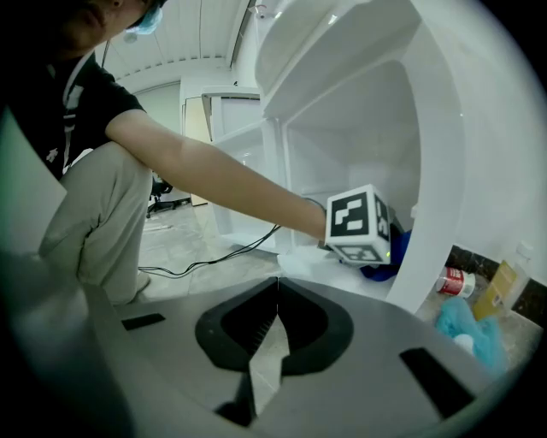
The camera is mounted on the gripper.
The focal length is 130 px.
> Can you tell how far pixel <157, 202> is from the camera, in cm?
Its depth is about 187.8 cm.
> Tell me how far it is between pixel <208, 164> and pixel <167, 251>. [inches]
approx 24.5 in
